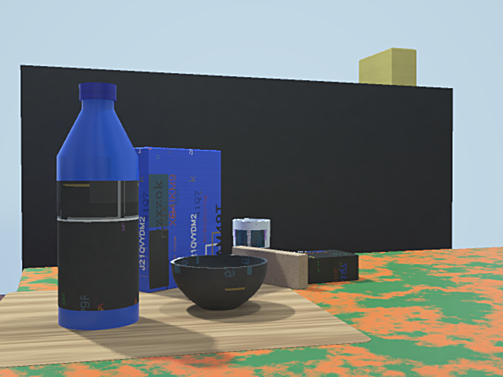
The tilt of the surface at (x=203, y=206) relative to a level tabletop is 90 deg.
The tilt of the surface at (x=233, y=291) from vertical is 32 deg.
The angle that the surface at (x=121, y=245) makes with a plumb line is 0 deg.
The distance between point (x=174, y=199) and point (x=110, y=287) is 7.3 inches.
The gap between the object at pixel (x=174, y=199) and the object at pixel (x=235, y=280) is 2.1 inches.
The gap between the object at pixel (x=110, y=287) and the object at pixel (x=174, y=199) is 3.3 inches.
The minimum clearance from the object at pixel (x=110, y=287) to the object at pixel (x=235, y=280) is 1.3 inches.
